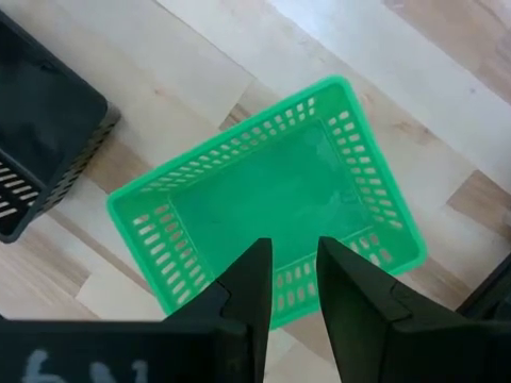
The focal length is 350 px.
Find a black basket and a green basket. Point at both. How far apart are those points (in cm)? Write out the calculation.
Black basket: pixel (16, 120), depth ≈ 26.3 cm
Green basket: pixel (285, 181), depth ≈ 25.0 cm
Gap across the image ≈ 21.0 cm
Depth gap = 26.3 − 25.0 = 1.3 cm
Total distance = √(gap across the image² + depth gap²) = √(21.0² + 1.3²) = 21.0 cm
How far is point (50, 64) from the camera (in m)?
0.254
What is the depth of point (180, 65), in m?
0.245
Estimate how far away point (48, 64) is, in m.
0.254
